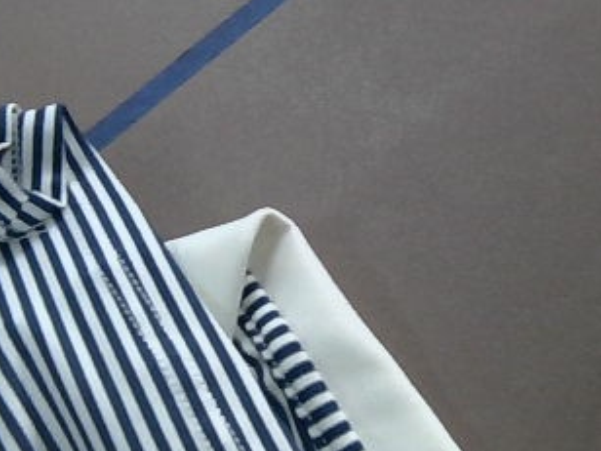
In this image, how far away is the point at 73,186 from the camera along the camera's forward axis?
29.3cm

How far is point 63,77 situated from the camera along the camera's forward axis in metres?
0.33

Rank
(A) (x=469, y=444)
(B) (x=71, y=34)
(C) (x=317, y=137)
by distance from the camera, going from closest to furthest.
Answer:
(A) (x=469, y=444) → (C) (x=317, y=137) → (B) (x=71, y=34)

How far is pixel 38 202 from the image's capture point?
0.28 m

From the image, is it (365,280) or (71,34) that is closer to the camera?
(365,280)

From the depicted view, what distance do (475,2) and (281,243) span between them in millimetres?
104

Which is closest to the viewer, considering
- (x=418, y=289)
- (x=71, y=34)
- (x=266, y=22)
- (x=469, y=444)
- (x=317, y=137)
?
(x=469, y=444)

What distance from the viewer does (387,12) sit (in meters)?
0.30

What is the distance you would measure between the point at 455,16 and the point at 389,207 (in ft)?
0.23

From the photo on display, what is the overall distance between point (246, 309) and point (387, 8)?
115 millimetres

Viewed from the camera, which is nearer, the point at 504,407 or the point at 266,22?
the point at 504,407

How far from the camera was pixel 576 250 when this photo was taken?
25.5cm

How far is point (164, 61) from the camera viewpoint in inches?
12.60

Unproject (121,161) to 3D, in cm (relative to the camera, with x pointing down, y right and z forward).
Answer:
(-2.2, -6.0, 30.8)

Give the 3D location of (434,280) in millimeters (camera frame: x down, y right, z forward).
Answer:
(16, 39, 263)

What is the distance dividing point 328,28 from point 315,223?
0.07 meters

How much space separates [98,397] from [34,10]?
0.17 meters

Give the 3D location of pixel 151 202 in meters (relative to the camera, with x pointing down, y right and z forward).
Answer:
(-0.008, -0.049, 0.298)

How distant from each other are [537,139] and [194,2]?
0.13 m

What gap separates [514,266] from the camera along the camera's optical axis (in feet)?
0.85

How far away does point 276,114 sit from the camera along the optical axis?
0.983ft

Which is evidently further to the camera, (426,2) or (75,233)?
(426,2)

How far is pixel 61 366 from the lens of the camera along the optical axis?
24.9 centimetres
